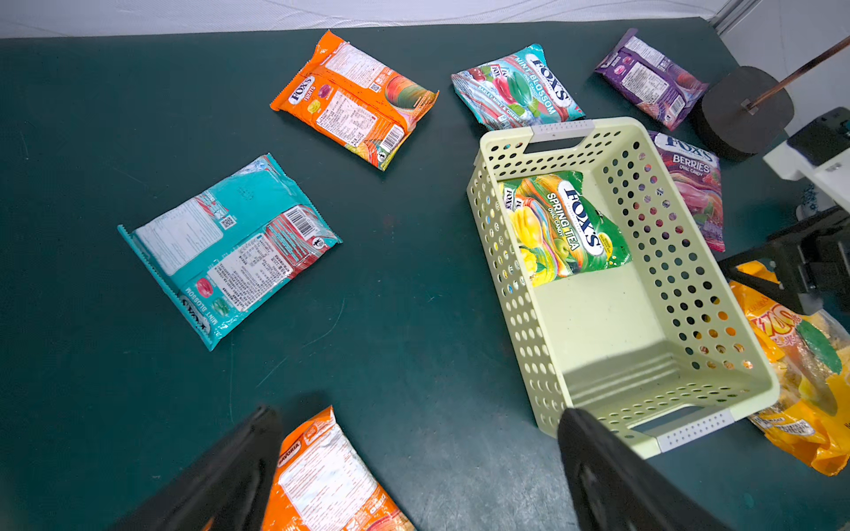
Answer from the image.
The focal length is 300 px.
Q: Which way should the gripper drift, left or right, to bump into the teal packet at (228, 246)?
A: left
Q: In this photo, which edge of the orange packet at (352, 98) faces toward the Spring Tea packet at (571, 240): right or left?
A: right
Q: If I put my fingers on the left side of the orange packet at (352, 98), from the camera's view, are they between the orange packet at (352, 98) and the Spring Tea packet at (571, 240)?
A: no
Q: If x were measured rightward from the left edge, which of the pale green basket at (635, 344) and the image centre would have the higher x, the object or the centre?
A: the object
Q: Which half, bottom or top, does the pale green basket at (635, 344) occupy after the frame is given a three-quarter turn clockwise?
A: top
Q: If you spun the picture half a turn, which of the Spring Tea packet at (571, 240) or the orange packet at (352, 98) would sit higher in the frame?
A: the Spring Tea packet
